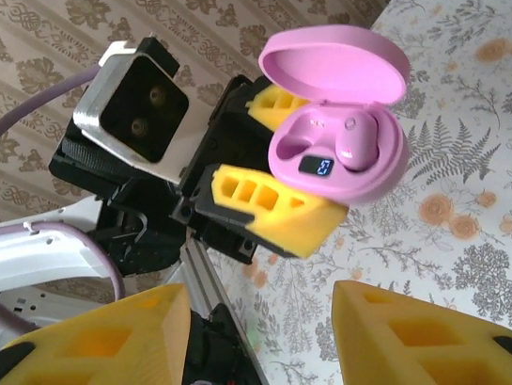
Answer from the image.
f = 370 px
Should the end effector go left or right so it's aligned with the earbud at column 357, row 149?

Right.

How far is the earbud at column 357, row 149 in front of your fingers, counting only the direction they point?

4.8 centimeters.

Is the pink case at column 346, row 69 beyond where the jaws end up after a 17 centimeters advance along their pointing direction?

No.

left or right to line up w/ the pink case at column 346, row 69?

Right.

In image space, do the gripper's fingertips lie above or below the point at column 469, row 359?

Above.

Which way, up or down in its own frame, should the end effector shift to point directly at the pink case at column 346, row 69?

Up.

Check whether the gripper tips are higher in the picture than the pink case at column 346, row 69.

No.

